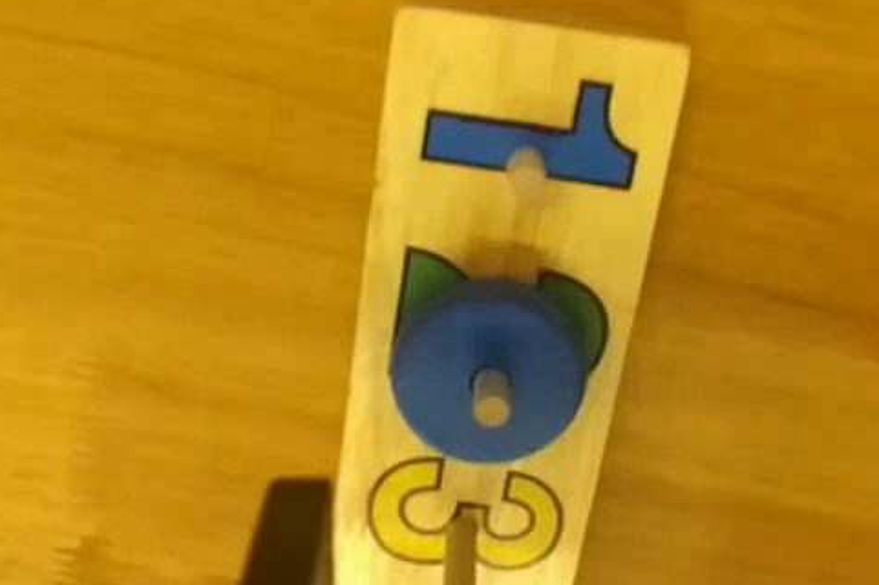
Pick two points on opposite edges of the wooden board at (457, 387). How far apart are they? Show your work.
True size: about 5.4 cm
Opposite edges: (352, 372), (612, 410)
Size in pixels = sqrt((612 - 352)^2 + (410 - 372)^2) = 263 px
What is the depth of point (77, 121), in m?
0.257
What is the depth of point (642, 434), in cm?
28.7
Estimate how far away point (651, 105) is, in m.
0.248
